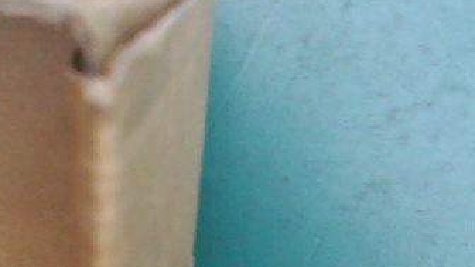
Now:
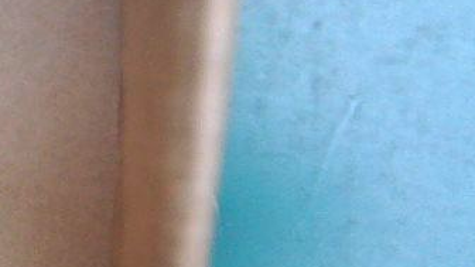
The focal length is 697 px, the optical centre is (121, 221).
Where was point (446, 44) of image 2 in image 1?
[394, 201]
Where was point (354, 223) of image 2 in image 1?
out of view
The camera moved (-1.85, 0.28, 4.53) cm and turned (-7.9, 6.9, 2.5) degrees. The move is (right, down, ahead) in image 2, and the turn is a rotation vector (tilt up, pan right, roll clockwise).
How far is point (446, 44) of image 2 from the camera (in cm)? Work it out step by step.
In image 1: (394, 201)
Lens distortion: small
Without the rotation = (394, 201) rotated by (7.9, -6.9, -2.5) degrees = (301, 97)
Disparity in x = 301 - 446 = -145 px
Pixels from centre = 301 - 121 = 180 px
Depth = (focal length * move right - pixels from centre * move ahead) / disparity = (697 * (-1.85) - 180 * 4.53) / (-145) = (-1289.45 - 815.4) / (-145) = -2104.85 / (-145) = 14.5 cm
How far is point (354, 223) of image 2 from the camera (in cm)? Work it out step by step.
In image 1: out of view, so can't triangulate
Depth ≈ 15.8 cm
